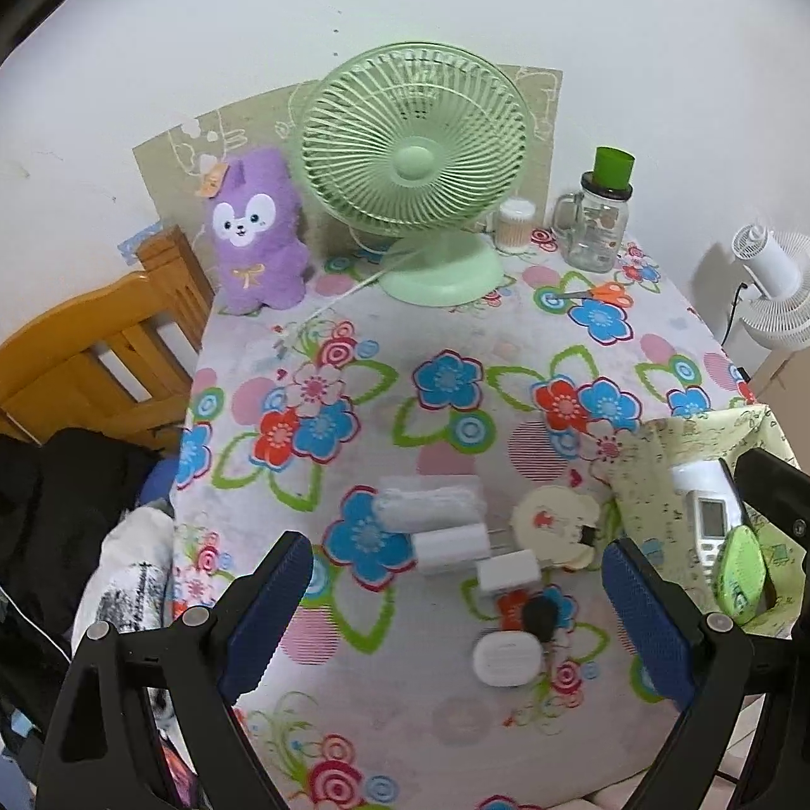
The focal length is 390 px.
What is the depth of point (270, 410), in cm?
40.0
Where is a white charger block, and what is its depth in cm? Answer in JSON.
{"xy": [448, 548], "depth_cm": 28.0}
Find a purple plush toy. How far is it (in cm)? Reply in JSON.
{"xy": [254, 208], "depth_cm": 38.1}
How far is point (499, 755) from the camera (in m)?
0.228
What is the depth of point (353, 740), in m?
0.234
